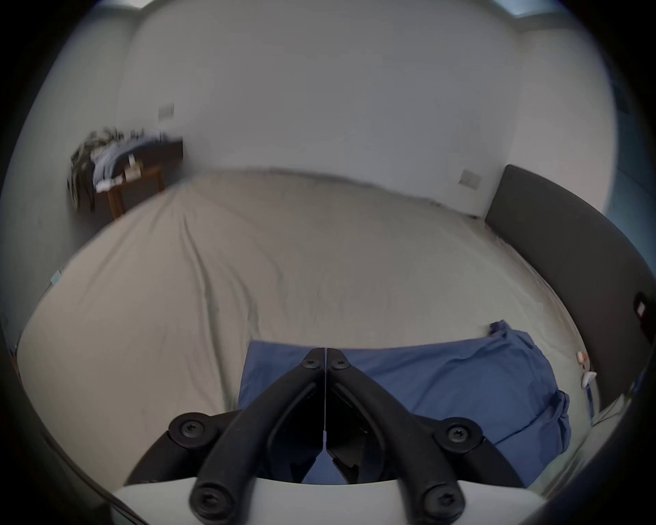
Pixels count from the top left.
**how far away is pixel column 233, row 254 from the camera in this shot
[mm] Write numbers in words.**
Four hundred five millimetres.

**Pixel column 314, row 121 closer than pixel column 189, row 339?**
No.

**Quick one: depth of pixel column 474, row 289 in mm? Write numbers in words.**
Four hundred fifty millimetres.

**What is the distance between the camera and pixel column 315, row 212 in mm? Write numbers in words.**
Six hundred fifty-three millimetres.

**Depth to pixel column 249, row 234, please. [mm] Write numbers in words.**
Four hundred seventy-eight millimetres.

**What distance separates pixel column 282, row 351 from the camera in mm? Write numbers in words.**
Two hundred fifty-four millimetres.

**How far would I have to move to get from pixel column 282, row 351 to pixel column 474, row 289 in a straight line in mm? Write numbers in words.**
Five hundred twenty-two millimetres.

